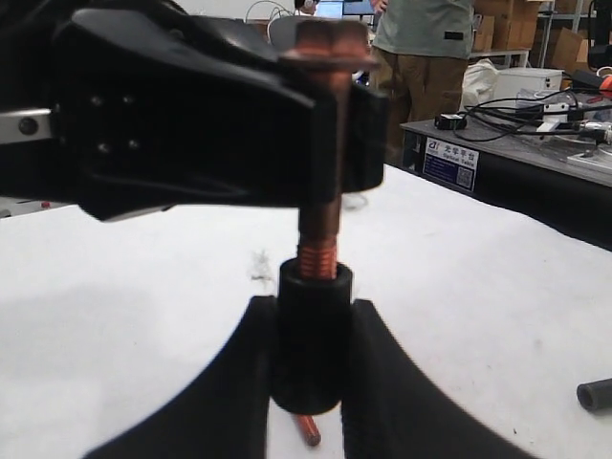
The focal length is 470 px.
(1) The sleeve at pixel (314,316) — depth?
[a] 54 mm
[b] 117 mm
Solution: b
(2) Does the spot at pixel (513,216) appear deeper in the image than the spot at pixel (546,433)?
[a] No
[b] Yes
Solution: b
(3) What's the distance to the spot at pixel (507,256) from the camera position?
[a] 269 mm
[b] 125 mm
[c] 579 mm
Solution: c
(4) depth from camera for the spot at pixel (386,283)
[a] 1524 mm
[b] 889 mm
[c] 303 mm
[d] 519 mm
Solution: d
(5) For this image, determine the depth of the spot at pixel (461,378).
[a] 169 mm
[b] 556 mm
[c] 374 mm
[d] 251 mm
Solution: c
(6) So how far away from us is the spot at pixel (515,34) in this picture?
[a] 27784 mm
[b] 7692 mm
[c] 4048 mm
[d] 14619 mm
Solution: c
